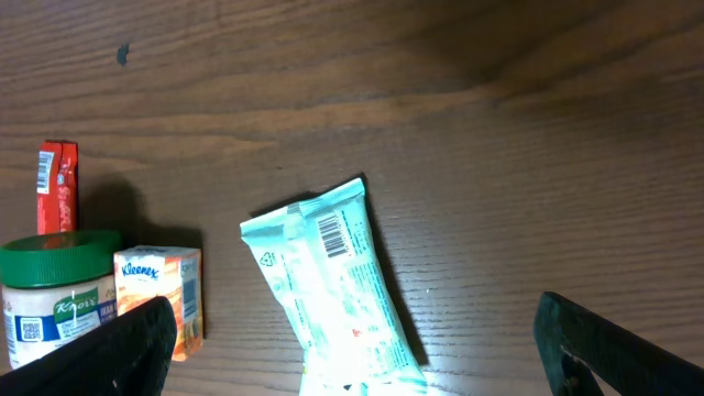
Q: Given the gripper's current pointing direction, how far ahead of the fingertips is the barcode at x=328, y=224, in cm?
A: 11.6 centimetres.
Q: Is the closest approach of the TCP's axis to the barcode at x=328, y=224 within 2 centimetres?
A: No.
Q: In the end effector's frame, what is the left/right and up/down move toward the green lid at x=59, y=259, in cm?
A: Left: 18.3 centimetres, then down: 5.7 centimetres.
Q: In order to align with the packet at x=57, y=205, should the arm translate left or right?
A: Left.
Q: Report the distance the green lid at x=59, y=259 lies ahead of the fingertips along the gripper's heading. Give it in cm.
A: 11.3 centimetres.
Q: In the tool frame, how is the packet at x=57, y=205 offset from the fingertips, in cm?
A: Left: 22.5 centimetres, then down: 4.8 centimetres, then forward: 17.1 centimetres.
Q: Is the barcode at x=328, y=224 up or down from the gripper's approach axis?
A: Down.
